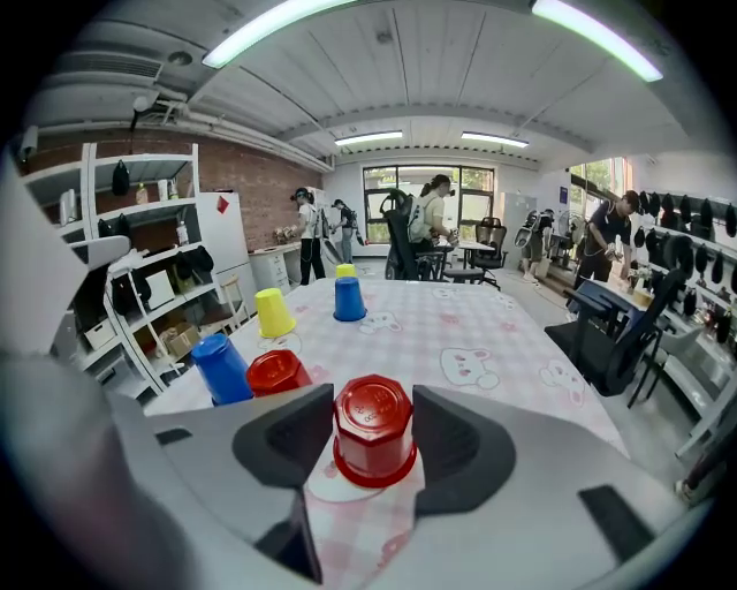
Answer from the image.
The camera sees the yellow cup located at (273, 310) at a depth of 0.3 meters.
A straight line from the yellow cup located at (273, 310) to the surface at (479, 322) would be 0.4 meters long.
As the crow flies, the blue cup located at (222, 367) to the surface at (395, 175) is 5.1 meters.
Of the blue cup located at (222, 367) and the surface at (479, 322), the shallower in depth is the blue cup located at (222, 367).
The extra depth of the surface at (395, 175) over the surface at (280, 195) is 1.1 meters.
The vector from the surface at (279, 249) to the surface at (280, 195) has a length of 1.4 meters.
